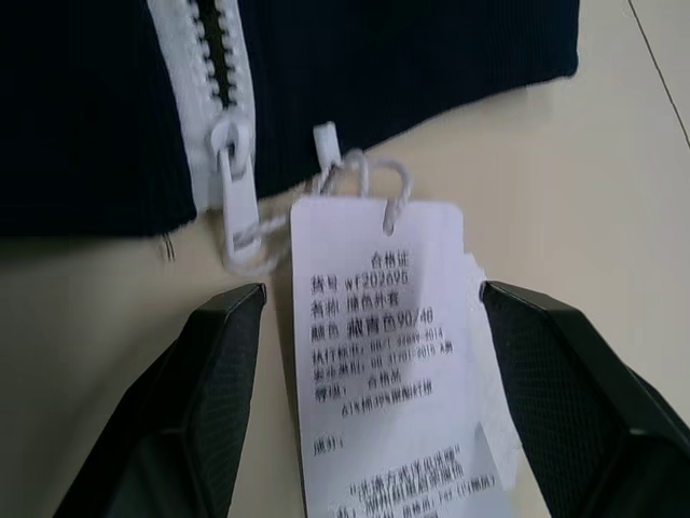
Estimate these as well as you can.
> what depth is the point at (191,154) at
about 89 mm
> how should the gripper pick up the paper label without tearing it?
pinch its sides gently, don't yank the string
> Estimate the camera's range to the point at (589,378).
about 62 mm
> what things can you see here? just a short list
dark garment, zipper, printed tag, string, black gripper fingers, pale surface
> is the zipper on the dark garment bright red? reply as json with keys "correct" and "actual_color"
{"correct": false, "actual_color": "white"}
> Distance of the tag at (383,357) from the lens?
about 111 mm
